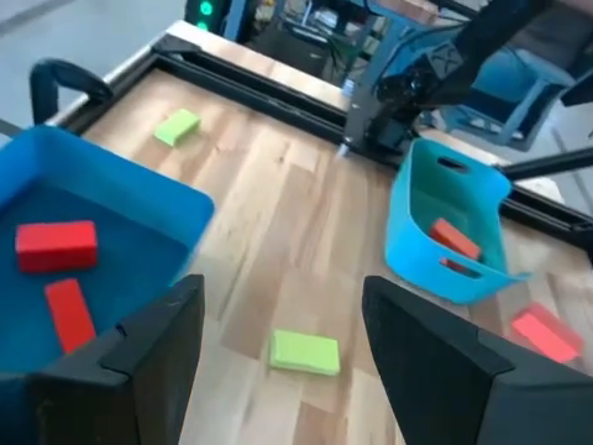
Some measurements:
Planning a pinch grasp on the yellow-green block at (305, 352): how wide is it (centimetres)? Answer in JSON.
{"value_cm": 3.0}
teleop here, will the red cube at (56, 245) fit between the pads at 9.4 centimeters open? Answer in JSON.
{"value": true}
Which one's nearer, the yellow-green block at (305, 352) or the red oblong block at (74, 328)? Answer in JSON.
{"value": "red oblong block"}
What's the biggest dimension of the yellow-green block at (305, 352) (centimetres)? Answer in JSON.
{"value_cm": 6.3}
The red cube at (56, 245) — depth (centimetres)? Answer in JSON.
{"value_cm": 32.5}
